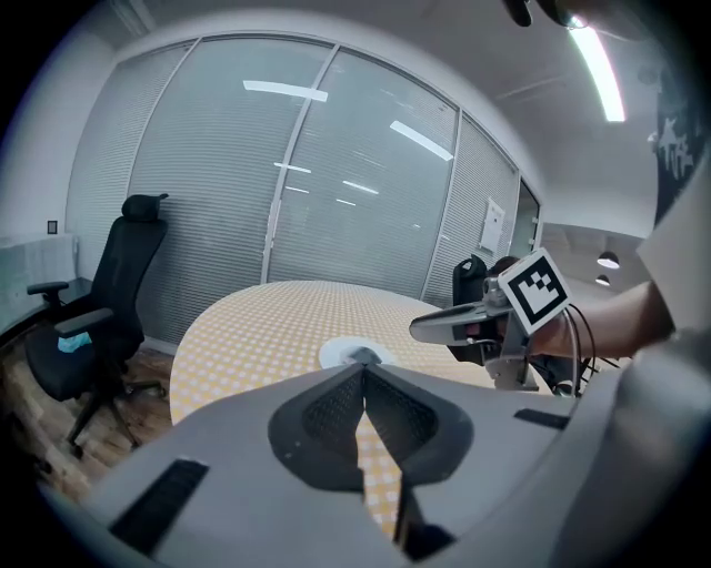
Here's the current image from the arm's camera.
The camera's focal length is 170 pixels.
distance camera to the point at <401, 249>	107.4 centimeters
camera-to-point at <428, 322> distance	19.6 centimeters
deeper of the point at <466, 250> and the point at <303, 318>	the point at <466, 250>
